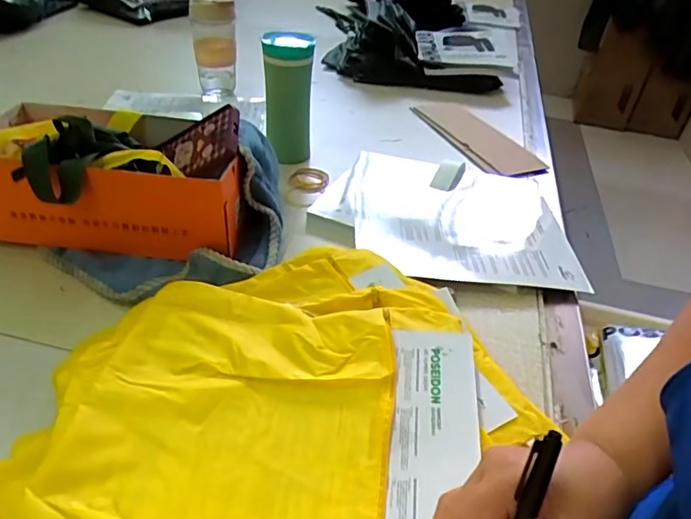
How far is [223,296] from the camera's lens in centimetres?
51.7

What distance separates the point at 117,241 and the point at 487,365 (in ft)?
1.41

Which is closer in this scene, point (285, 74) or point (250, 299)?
point (250, 299)

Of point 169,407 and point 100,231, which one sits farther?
point 100,231

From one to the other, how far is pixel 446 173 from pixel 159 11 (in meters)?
0.93

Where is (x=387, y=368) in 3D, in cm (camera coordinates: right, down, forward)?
(3.5, 9.2, 44.0)

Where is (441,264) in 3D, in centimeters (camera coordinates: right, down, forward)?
(11.6, 0.6, 62.7)

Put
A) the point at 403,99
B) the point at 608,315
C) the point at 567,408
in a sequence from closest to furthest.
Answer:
1. the point at 567,408
2. the point at 403,99
3. the point at 608,315

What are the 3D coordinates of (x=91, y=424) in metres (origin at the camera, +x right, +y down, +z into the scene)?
(-0.194, 0.127, 0.400)

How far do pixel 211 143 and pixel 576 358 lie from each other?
0.46 metres

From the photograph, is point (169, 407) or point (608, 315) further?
point (608, 315)

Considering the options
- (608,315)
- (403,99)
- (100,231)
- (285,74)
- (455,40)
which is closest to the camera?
(100,231)

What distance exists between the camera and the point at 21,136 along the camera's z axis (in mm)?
567

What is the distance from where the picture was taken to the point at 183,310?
19.61 inches

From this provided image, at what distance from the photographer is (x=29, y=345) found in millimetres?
506

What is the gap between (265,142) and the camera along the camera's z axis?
655 millimetres

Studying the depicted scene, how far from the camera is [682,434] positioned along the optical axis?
8.17 inches

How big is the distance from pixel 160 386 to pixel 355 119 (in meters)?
0.69

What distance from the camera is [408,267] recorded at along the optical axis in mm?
616

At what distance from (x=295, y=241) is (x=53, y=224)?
11.04 inches

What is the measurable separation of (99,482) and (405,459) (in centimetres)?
22.1

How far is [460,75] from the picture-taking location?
123.2 cm

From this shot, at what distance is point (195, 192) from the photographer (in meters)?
0.55
